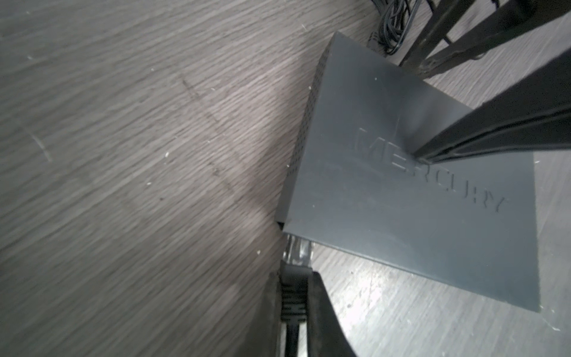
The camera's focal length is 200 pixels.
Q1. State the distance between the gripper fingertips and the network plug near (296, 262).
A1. about 1.4 centimeters

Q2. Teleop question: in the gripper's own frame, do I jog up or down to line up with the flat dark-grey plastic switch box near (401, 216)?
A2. up

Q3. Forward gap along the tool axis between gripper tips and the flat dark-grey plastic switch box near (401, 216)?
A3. about 1.9 centimeters

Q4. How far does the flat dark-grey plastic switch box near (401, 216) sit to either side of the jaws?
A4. 5.7 centimeters to the right

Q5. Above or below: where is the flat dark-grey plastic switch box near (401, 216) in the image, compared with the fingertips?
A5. above

